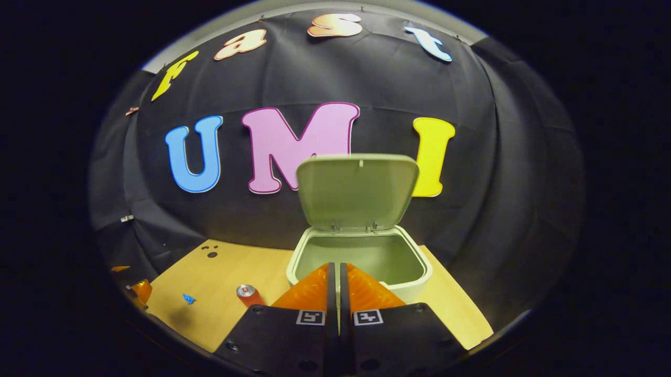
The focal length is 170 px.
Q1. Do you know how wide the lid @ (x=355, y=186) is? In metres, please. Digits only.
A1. 0.175

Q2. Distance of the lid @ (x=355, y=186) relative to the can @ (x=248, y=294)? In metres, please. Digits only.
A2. 0.384

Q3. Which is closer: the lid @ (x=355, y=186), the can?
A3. lid

